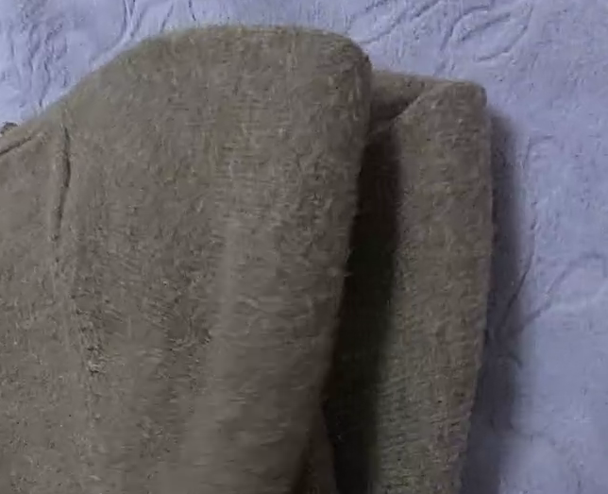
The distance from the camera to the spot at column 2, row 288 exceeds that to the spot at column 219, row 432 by 6 centimetres.
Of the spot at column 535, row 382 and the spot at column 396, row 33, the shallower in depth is the spot at column 535, row 382.
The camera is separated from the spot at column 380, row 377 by 11 centimetres.
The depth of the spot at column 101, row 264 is 13 centimetres.
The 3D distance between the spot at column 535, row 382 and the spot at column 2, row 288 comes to 15 centimetres.
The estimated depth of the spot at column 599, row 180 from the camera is 11 centimetres.
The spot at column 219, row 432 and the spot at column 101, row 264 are 5 centimetres apart.
